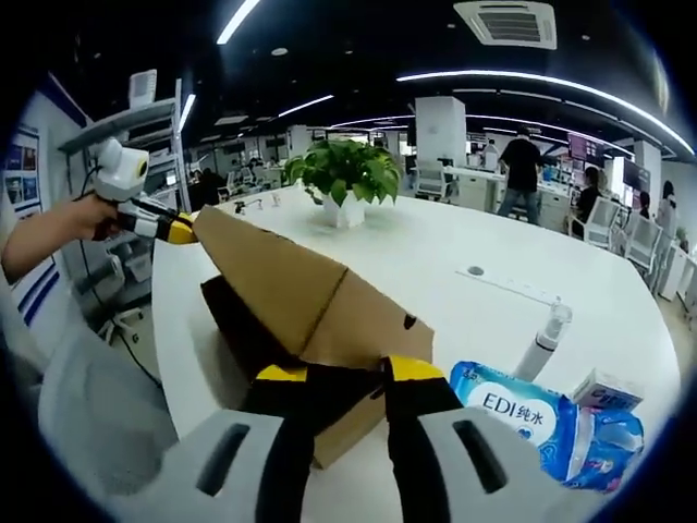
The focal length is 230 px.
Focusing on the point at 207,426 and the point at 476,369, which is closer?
the point at 207,426

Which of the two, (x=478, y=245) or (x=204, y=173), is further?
(x=204, y=173)

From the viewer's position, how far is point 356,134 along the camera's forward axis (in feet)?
19.94

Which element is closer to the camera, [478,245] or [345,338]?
[345,338]

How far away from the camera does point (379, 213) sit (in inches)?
35.60

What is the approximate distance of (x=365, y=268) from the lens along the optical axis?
0.50 metres

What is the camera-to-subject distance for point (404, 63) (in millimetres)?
2952

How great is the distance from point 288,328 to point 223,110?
638.3cm

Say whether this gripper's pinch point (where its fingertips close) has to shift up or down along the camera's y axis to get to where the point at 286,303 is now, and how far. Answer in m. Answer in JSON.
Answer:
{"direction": "up", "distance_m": 0.036}

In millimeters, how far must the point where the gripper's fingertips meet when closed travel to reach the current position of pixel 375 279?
335

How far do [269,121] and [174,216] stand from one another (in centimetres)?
702.7

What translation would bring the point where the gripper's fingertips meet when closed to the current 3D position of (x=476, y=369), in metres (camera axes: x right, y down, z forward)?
(0.127, 0.067, 0.072)

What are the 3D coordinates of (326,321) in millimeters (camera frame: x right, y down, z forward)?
(-9, 24, 83)

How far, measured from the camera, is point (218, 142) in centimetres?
520.4

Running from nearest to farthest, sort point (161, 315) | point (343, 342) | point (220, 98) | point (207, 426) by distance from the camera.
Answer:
point (207, 426)
point (343, 342)
point (161, 315)
point (220, 98)

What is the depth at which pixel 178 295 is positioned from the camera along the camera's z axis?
16.54 inches

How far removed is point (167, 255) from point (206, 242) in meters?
0.71

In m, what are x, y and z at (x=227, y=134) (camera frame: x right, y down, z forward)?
(-3.529, -3.546, 5.247)

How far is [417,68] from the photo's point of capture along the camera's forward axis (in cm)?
302.0

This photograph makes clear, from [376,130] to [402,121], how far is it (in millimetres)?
819

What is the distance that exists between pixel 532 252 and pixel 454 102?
548.4 centimetres

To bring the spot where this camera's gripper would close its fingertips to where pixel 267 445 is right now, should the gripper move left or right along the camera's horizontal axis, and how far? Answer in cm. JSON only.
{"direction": "left", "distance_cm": 3.3}

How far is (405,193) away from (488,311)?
4457mm

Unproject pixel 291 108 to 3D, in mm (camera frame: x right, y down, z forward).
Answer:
(-1544, -3966, 5038)

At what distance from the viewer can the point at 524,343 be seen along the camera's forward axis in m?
0.26

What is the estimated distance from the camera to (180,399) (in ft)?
0.65

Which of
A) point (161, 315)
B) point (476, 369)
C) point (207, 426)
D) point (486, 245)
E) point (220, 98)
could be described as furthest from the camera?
point (220, 98)
